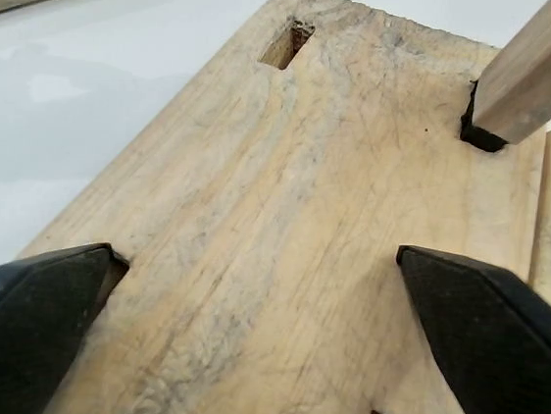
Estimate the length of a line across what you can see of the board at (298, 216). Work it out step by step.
Physical size ≈ 16.5 cm
Endpoints: (57, 218), (535, 216)
Size in pixels = sqrt((535 - 57)^2 + (218 - 216)^2) = 478 px
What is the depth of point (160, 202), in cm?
9.6
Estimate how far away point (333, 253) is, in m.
0.092
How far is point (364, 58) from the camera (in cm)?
12.6
